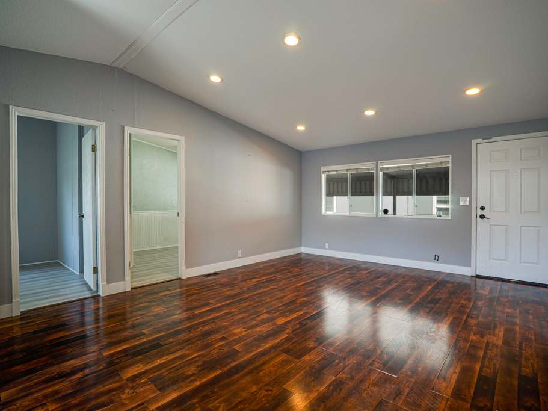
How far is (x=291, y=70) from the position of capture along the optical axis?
10.7 feet

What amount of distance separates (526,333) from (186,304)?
3466 millimetres

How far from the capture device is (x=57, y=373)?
1.92m

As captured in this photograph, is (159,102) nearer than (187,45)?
No

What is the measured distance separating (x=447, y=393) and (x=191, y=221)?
3.79m

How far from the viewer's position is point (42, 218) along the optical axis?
5.47 meters

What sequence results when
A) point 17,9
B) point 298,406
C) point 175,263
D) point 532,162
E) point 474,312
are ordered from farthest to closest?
1. point 175,263
2. point 532,162
3. point 474,312
4. point 17,9
5. point 298,406

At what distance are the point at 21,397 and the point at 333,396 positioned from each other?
192 centimetres

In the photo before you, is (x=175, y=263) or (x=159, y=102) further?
(x=175, y=263)

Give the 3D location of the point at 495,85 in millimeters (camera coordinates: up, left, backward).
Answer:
(1390, -2578, -3187)

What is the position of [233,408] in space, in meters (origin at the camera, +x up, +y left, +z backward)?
(-1.17, 0.24, -1.58)

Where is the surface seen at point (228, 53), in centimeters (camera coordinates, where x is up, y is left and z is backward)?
(170, 51, -308)

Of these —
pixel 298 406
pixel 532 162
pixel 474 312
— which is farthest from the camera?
pixel 532 162

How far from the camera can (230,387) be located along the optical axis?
1.77 m

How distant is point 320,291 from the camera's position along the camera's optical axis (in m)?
3.72

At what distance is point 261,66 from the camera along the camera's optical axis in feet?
10.6

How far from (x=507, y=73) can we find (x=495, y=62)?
1.02 feet

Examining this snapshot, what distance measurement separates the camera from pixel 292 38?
2.70 metres

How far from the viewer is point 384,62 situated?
9.61ft

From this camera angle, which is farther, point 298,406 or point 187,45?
point 187,45

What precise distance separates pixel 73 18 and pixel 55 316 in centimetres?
301

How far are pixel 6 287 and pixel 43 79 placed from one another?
2.33 meters

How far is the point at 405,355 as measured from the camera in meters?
2.15
